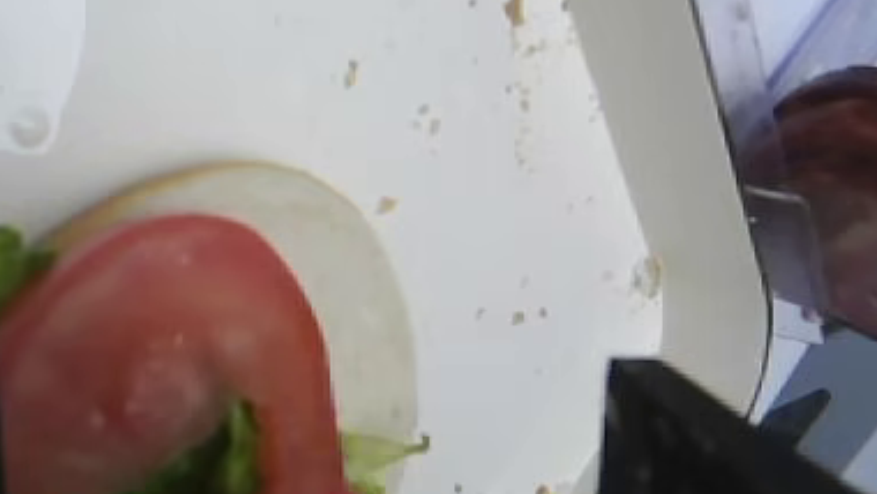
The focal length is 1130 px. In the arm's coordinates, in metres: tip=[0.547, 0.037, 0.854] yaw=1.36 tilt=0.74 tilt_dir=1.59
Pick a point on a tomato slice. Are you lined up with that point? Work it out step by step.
Tomato slice: pixel (178, 315)
Where the gripper would land, going straight down: (114, 350)
Offset right in the image ≈ 0.011 m
Offset up in the image ≈ 0.002 m
Image right, in the arm's axes = (cos(yaw), sin(yaw)) = (cos(1.36), sin(1.36)) = (0.209, 0.978)
Image up, in the arm's axes = (-sin(yaw), cos(yaw)) = (-0.978, 0.209)
Move = offset right · image right + offset up · image up = 0.011 · (0.209, 0.978) + 0.002 · (-0.978, 0.209) = (0.000, 0.011) m
New position = tip + move = (0.547, 0.037) + (0.000, 0.011) = (0.547, 0.048) m
Length of the move = √(0.000² + 0.011²) = 0.011 m
Lined up (within 0.02 m)? 0.011 < 0.02, so yes
